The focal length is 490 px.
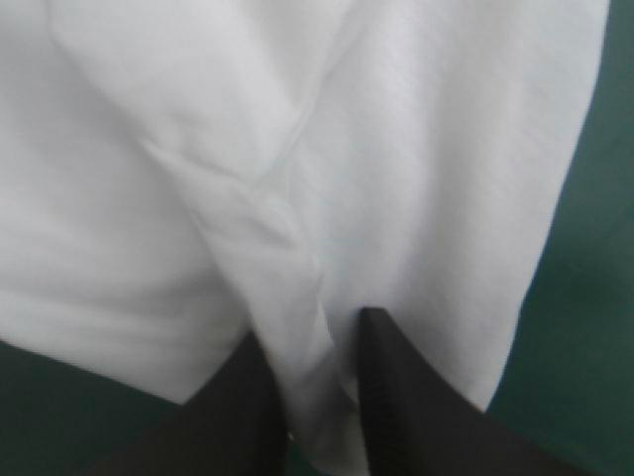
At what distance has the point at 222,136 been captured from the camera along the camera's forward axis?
0.097 m

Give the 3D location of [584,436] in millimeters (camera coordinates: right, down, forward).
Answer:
(67, 55, 123)

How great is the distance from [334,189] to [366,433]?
54mm

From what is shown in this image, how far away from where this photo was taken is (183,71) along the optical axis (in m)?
0.094

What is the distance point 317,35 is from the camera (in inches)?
3.70

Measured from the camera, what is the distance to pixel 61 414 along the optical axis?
15.1cm

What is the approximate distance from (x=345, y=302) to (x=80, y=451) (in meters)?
0.104

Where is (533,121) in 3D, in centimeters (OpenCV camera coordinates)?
(4.4, -1.9, 10.1)

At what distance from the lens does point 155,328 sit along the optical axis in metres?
0.122

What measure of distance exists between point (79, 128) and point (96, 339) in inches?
2.09

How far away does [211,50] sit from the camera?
0.308 feet

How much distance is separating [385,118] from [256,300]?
4.8 centimetres

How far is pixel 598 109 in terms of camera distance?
102 millimetres

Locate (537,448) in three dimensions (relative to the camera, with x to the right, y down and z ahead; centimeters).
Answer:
(2.9, 3.1, 6.5)

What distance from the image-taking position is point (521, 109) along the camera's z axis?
100 millimetres

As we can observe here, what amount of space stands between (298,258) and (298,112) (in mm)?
31

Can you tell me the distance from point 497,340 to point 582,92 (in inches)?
2.24

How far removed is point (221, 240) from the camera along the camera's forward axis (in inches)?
4.04
